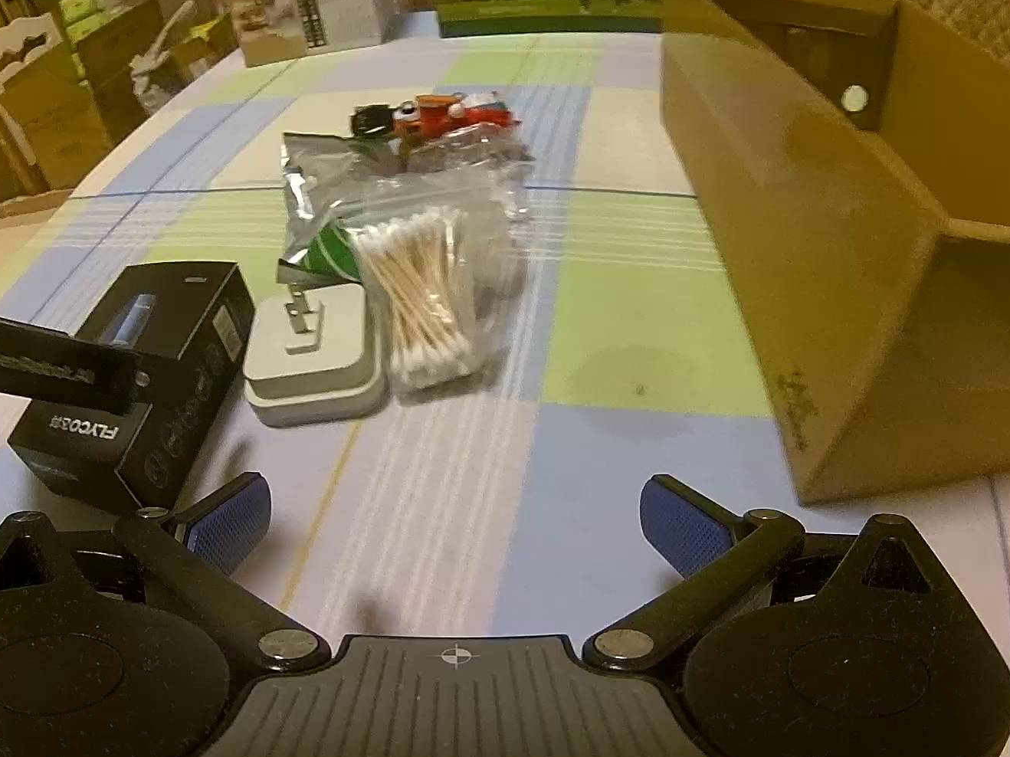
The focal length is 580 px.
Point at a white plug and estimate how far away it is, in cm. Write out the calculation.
Position in the image: (313, 366)
Edges: (244, 362), (380, 345)
Size in pixels = √((380 - 244)² + (362 - 345)²) = 137 px
Real size ≈ 6.0 cm
Distance from the camera = focal length × real size / size in pixels = 580 × 6.0 / 137 = 25.4 cm
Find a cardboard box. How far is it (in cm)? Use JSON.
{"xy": [893, 241], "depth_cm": 11.7}
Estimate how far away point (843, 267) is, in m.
0.15
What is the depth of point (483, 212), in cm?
26.0
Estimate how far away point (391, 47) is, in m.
0.60
